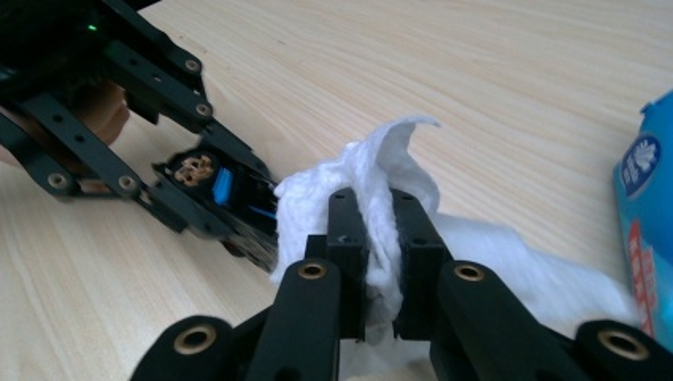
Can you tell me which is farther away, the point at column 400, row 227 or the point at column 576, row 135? The point at column 576, row 135, by depth.
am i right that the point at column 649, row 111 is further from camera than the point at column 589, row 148 No
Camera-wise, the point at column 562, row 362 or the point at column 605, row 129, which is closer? The point at column 562, row 362 is closest.
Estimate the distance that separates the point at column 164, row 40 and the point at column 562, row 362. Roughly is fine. Roughly 7 inches in a straight line.
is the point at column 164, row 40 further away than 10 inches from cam No
